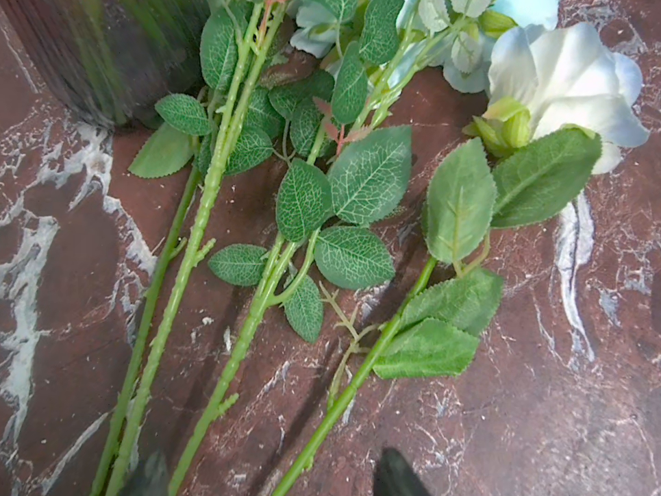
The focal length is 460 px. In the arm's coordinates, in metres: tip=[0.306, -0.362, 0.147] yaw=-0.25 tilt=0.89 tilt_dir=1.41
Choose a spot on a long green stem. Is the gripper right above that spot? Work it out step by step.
Long green stem: at (335, 411)
Going straight down, the gripper lands at: (298, 444)
Gap right in the image: about 0.017 m
Gap up in the image: about 0.013 m
Image right, in the arm's axes = (cos(yaw), sin(yaw)) = (cos(-0.25), sin(-0.25)) = (0.969, -0.247)
Image up, in the arm's axes = (-sin(yaw), cos(yaw)) = (0.247, 0.969)
Move = gap right * image right + gap up * image up = 0.017 * (0.969, -0.247) + 0.013 * (0.247, 0.969) = (0.020, 0.008) m
Goal = tip + move = (0.306, -0.362) + (0.020, 0.008) = (0.326, -0.354) m
Distance to move = sqrt(0.020^2 + 0.008^2) = 0.022 m
Lined up (within 0.02 m)? 0.022 >= 0.02, so no
